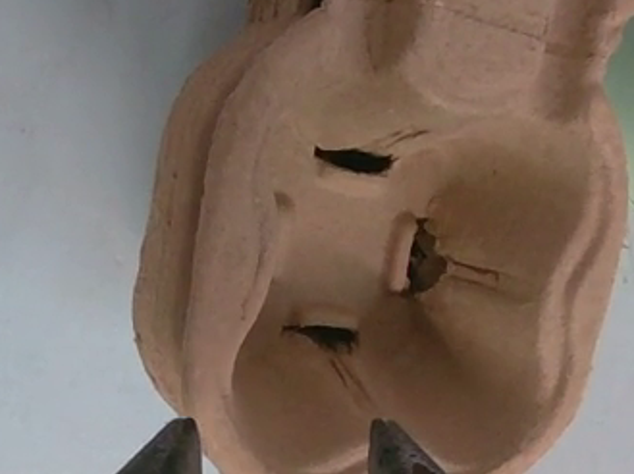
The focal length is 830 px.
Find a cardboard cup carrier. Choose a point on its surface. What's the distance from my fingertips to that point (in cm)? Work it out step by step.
Where the fingertips would meet: pixel (282, 441), depth ~ 14.9 cm
Cardboard cup carrier: pixel (434, 205), depth ~ 21.3 cm
Forward = object depth - fingertip depth = 21.3 - 14.9 = 6.4 cm
Right of the fingertips ~ 3.8 cm
Down from the fingertips ~ -5.3 cm
Straight-line distance = sqrt(forward**2 + right**2 + down**2) = sqrt(6.4**2 + 3.8**2 + (-5.3)**2) = 9.1 cm
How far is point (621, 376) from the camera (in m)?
0.308
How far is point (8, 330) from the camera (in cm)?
22.3
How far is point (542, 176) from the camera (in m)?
0.192
